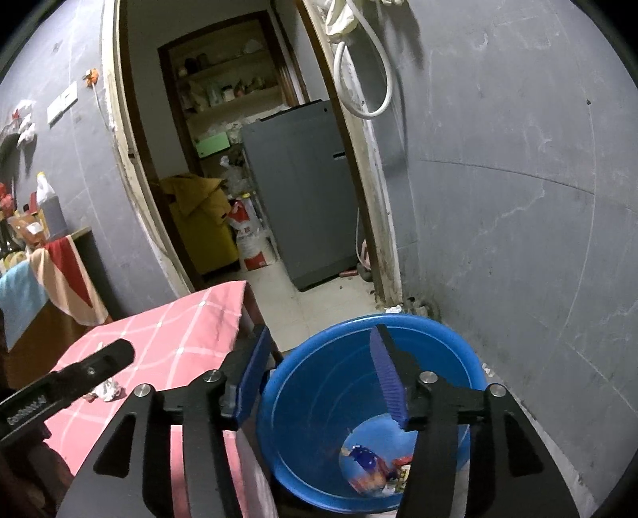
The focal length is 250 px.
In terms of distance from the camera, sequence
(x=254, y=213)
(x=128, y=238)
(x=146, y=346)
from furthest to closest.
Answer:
(x=254, y=213) → (x=128, y=238) → (x=146, y=346)

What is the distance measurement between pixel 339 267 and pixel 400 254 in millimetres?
444

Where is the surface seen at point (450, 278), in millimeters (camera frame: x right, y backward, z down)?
(424, -694, 41)

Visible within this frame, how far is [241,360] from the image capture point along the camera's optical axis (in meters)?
0.089

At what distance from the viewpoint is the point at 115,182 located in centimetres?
53.0

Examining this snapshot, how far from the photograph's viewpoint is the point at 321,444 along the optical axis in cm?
33.9

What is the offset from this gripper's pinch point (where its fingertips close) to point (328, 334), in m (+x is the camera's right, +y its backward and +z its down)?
(0.017, -0.222, 0.065)

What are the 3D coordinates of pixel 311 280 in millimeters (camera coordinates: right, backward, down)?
(-26, -1250, 75)

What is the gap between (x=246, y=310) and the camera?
40.8 cm

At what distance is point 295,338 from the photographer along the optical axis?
99.4 cm

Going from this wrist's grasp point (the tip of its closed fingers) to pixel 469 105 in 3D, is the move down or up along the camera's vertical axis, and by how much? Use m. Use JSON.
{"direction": "up", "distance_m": 0.372}

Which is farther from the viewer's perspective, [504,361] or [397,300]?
[397,300]

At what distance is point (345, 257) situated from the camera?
48.49 inches

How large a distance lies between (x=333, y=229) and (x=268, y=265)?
26.95 inches

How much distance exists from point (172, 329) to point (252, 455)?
225 mm

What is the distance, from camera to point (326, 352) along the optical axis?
0.352 metres

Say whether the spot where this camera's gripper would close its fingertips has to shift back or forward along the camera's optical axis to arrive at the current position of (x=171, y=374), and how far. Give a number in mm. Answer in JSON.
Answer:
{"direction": "forward", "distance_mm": 86}

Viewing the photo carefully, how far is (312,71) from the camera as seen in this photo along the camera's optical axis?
116.7 cm

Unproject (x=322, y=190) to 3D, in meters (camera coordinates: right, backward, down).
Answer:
(0.028, -1.073, -0.338)

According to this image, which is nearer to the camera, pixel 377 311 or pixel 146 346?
pixel 146 346

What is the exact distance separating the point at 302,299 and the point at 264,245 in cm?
60.8

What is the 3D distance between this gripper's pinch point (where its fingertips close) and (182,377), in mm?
182

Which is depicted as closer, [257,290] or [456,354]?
[456,354]

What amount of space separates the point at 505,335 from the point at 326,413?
495 mm

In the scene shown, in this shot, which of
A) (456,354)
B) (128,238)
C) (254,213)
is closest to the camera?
(456,354)

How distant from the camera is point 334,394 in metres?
0.377

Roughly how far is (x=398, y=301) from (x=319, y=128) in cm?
82.0
